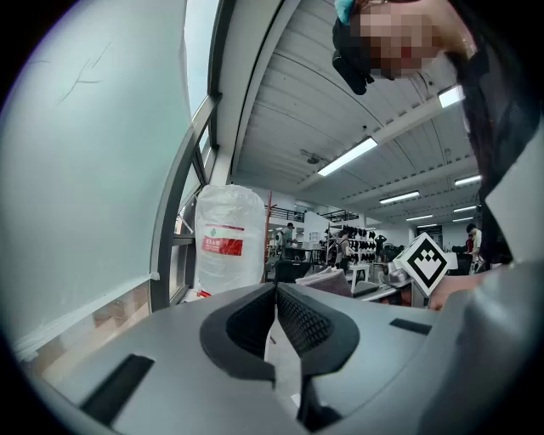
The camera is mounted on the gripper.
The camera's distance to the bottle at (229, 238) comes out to 0.4 m.
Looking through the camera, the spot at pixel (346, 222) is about 4.3 m away.
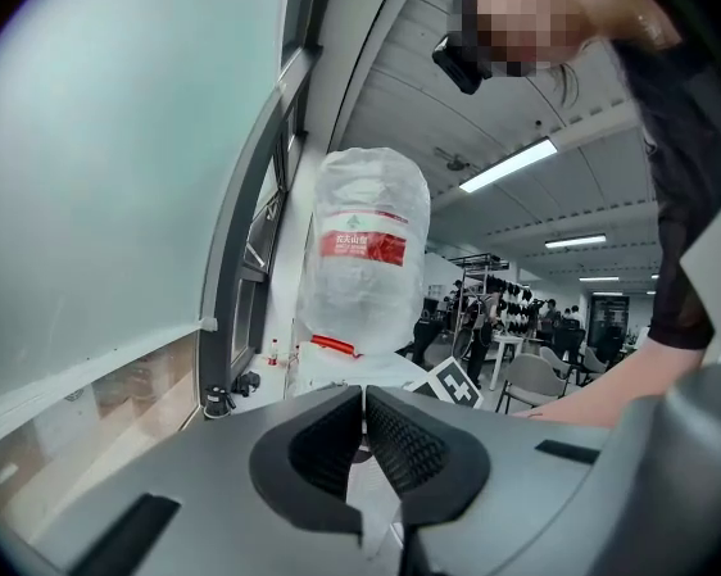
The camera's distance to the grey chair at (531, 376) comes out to 1.0 m.
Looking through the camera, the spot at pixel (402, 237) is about 0.4 m away.
